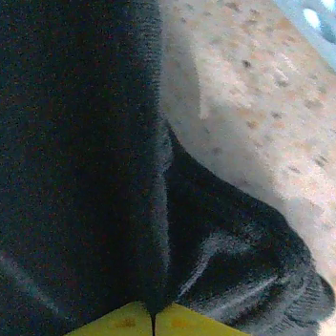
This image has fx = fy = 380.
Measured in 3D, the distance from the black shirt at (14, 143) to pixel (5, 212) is 23 mm.
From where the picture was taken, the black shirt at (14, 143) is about 121 mm away.
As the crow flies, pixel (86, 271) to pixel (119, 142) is 42 mm.
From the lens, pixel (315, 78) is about 109 mm away.
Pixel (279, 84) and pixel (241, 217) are 40 mm apart.
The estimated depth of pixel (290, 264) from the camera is 107 mm.
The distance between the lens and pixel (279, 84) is 111 mm.
